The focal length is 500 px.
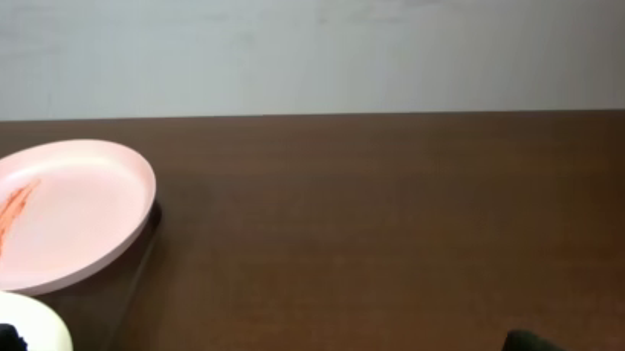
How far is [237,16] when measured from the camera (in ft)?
1.847

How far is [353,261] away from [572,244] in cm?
16.7

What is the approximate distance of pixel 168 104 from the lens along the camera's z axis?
0.616m

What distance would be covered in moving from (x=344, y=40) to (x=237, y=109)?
15.5cm

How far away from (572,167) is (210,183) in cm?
34.9

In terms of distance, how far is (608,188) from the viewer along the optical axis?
46.9 cm

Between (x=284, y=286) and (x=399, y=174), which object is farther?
(x=399, y=174)

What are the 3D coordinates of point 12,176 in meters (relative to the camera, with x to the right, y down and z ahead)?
(-0.280, 0.001, 0.435)

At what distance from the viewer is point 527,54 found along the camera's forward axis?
58.8 cm

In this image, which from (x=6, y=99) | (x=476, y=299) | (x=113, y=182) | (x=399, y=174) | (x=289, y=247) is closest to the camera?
(x=476, y=299)

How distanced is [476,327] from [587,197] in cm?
20.3

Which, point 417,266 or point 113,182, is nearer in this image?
point 417,266

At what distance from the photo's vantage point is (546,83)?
606 millimetres

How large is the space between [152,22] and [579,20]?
18.86 inches

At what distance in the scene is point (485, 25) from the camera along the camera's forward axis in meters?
0.572

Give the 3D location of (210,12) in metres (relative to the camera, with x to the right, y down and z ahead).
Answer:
(-0.118, -0.188, 0.560)

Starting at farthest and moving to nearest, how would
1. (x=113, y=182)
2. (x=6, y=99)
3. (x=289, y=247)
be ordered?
(x=6, y=99) → (x=113, y=182) → (x=289, y=247)

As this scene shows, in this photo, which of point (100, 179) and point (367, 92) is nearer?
point (100, 179)

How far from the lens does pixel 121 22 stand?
0.564m

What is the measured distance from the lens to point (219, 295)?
347mm

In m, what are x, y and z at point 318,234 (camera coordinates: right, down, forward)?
(0.004, 0.048, 0.411)

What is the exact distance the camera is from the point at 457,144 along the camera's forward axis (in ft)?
1.795

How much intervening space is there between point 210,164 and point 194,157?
2.5cm
